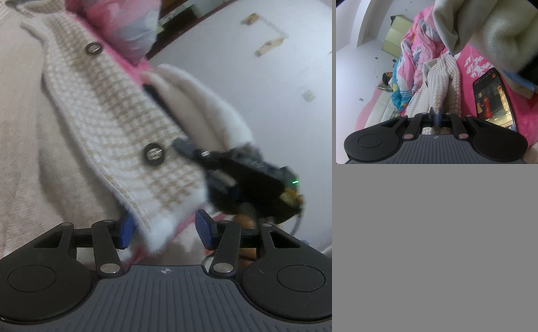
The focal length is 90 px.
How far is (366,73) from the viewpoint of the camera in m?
1.490

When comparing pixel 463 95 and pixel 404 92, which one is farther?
pixel 404 92

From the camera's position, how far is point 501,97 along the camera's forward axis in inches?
5.47

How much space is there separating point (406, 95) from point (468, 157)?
0.931 meters

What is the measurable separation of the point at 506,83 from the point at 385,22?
118.70 inches

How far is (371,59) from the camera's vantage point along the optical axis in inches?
68.99

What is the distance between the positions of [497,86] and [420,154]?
17.6 cm

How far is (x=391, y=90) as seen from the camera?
142.4 cm

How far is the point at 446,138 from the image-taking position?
0.057m

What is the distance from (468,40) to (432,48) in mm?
700

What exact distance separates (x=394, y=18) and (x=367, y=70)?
1.329 meters

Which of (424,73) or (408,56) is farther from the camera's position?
(408,56)

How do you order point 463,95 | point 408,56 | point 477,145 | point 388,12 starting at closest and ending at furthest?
1. point 477,145
2. point 463,95
3. point 408,56
4. point 388,12

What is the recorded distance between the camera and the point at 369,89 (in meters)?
1.339

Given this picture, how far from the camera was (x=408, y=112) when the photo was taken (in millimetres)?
765

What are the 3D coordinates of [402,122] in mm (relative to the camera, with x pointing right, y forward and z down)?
(-30, 73, 30)

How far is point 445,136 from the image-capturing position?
59 mm

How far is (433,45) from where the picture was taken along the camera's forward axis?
70.3 cm

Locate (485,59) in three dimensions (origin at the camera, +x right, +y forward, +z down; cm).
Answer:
(13.8, 22.9, -7.7)

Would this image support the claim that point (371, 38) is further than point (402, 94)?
Yes

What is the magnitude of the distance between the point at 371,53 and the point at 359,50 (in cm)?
36.9

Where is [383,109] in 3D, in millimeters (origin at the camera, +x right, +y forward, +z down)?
(-805, 1235, 336)

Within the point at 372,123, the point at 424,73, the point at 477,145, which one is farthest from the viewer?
the point at 372,123
